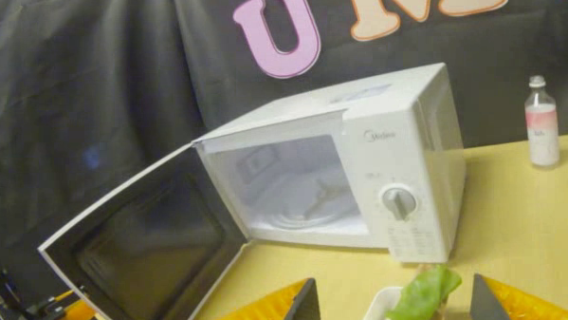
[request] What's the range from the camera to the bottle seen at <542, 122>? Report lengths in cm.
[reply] 36.3 cm.
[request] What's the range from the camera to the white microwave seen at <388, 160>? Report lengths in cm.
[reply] 30.3 cm.
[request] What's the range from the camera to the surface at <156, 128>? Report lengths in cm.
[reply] 101.1 cm.
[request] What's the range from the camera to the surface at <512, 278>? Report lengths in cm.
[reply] 24.8 cm.
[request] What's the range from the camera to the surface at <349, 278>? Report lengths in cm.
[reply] 39.2 cm.
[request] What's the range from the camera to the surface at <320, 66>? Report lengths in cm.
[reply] 72.9 cm.
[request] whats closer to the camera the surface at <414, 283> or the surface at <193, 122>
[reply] The surface at <414, 283>.
